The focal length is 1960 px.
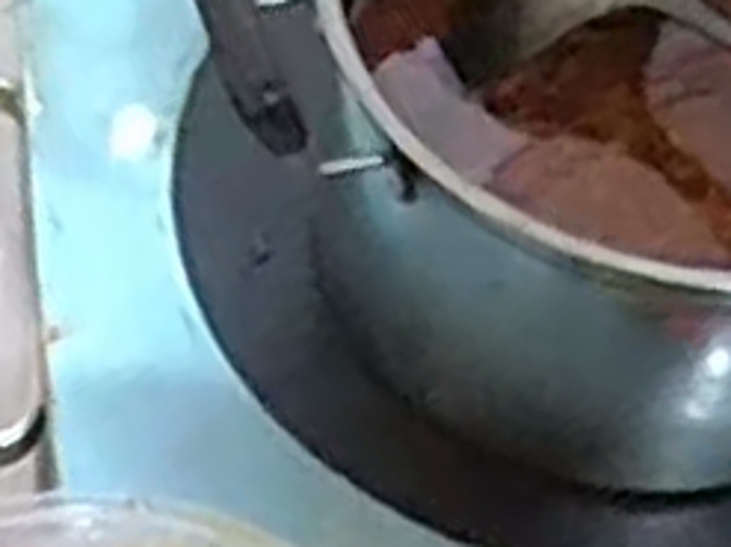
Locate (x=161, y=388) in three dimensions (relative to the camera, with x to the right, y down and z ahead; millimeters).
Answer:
(-56, 31, 534)

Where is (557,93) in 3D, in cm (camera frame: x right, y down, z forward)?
(5.3, -5.0, 53.9)

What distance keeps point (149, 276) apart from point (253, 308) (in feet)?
0.102

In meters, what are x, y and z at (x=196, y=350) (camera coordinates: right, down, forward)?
(-0.047, 0.021, 0.542)

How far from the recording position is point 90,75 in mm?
596

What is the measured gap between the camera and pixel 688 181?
551 millimetres

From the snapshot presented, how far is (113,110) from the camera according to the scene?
0.589 metres

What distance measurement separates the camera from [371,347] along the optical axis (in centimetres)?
55.0

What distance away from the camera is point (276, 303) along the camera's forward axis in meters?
0.555

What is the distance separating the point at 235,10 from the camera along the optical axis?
0.443 m

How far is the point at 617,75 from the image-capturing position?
544 mm

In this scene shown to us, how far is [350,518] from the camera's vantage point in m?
0.517

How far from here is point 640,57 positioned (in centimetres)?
54.6
